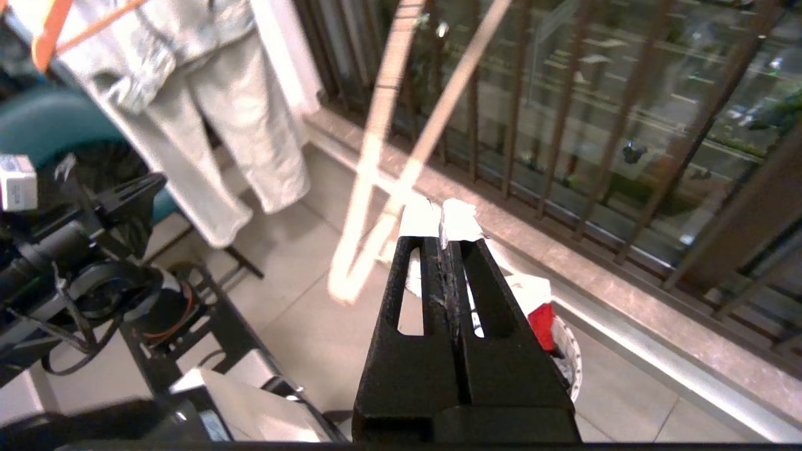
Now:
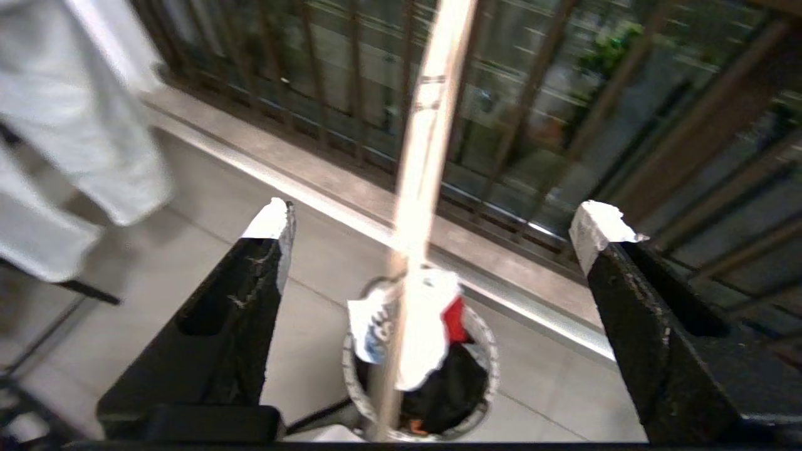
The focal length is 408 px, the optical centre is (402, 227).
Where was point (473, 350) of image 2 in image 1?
[561, 364]
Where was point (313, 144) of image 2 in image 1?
[432, 159]
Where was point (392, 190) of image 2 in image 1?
[499, 204]
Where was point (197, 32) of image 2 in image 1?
[352, 66]
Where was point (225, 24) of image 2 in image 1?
[373, 56]
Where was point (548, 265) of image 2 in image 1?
[654, 292]
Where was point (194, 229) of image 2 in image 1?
[326, 226]
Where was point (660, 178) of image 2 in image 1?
[776, 196]
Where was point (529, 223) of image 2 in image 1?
[631, 245]
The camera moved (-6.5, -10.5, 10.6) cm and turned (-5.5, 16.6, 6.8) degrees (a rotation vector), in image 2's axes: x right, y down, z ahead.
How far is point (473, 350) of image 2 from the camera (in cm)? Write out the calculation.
In image 1: (561, 364)
Lens distortion: small
Without the rotation = (561, 364) rotated by (5.5, -16.6, -6.8) degrees = (445, 303)
Disparity in y = 303 − 350 = -47 px
Pixels from centre = 303 − 227 = 76 px
Depth = (focal length × move down − pixels from centre × move ahead) / disparity = (408 × (-10.5) − 76 × 10.6) / (-47) = (-4284 − 805.6) / (-47) = -5089.6 / (-47) = 108.3 cm
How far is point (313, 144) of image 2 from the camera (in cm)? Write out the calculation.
In image 1: (432, 159)
Lens distortion: small
Without the rotation = (432, 159) rotated by (5.5, -16.6, -6.8) degrees = (301, 120)
Disparity in y = 120 − 144 = -24 px
Pixels from centre = 120 − 227 = -107 px
Depth = (focal length × move down − pixels from centre × move ahead) / disparity = (408 × (-10.5) − (-107) × 10.6) / (-24) = (-4284 − (-1134.2)) / (-24) = -3149.8 / (-24) = 131.2 cm
